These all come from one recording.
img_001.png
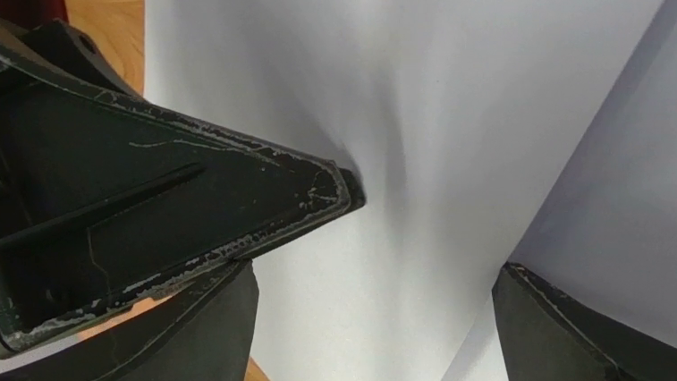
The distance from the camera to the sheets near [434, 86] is 15.0 centimeters.
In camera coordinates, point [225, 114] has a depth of 23.9 centimeters.
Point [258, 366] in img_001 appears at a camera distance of 28.1 centimeters.
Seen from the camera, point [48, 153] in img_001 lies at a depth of 14.8 centimeters.
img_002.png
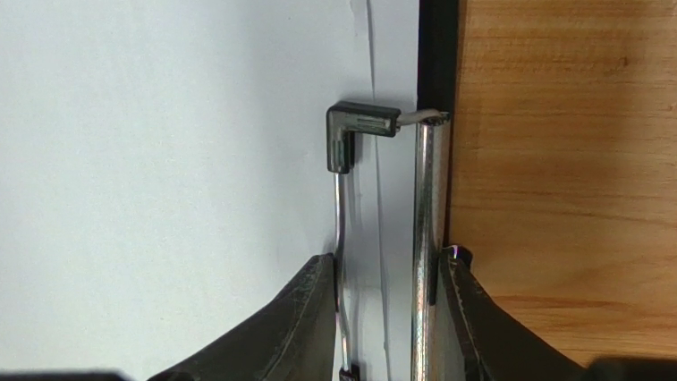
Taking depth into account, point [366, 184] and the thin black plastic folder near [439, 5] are 4.7 centimeters apart.
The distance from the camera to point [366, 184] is 14.5 centimeters.
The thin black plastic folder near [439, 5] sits 11.9 centimeters from the camera.
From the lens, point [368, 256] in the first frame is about 19.2 centimeters away.
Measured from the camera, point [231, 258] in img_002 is 17.4 centimeters away.
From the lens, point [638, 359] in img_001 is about 7.7 centimeters away.
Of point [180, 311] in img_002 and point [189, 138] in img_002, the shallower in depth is point [189, 138] in img_002.
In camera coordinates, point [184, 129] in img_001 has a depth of 14.5 centimeters.
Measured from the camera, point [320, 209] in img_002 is 15.4 centimeters away.
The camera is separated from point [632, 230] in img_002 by 13.0 centimeters.
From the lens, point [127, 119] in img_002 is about 16.2 centimeters away.
